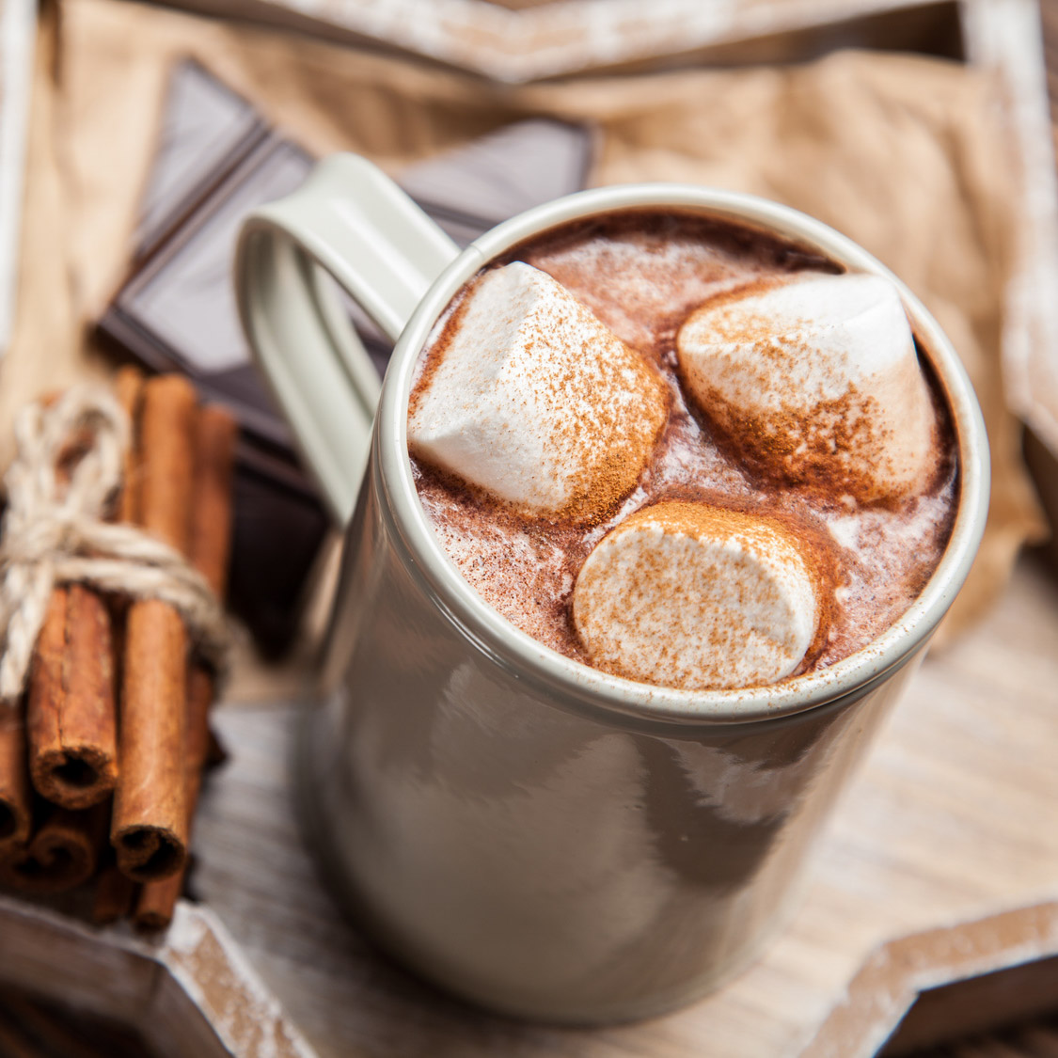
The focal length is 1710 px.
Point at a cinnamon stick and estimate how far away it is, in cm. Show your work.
Pixel: (201, 678)
Edge pixels: (163, 928), (222, 412)
Span in pixels = sqrt((222 - 163)^2 + (928 - 412)^2) = 519 px
Real span: about 9.2 cm
Depth = focal length * real span / span in pixels = 1710 * 9.2 / 519 = 30.3 cm
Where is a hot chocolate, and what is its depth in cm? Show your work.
Pixel: (684, 451)
Edge pixels: (421, 371), (950, 528)
Span in pixels = sqrt((950 - 421)^2 + (528 - 371)^2) = 552 px
Real span: about 7.2 cm
Depth = focal length * real span / span in pixels = 1710 * 7.2 / 552 = 22.3 cm
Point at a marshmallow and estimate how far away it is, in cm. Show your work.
Pixel: (535, 400)
Edge pixels: (447, 328), (637, 479)
Span in pixels = sqrt((637 - 447)^2 + (479 - 328)^2) = 243 px
Real span: about 3.1 cm
Depth = focal length * real span / span in pixels = 1710 * 3.1 / 243 = 21.8 cm
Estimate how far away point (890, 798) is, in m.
0.313
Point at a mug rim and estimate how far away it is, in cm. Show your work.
Pixel: (595, 678)
Edge pixels: (380, 403), (972, 560)
Span in pixels = sqrt((972 - 380)^2 + (560 - 403)^2) = 612 px
Real span: about 7.7 cm
Depth = focal length * real span / span in pixels = 1710 * 7.7 / 612 = 21.5 cm
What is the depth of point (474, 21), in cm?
36.9
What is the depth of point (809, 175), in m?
0.379
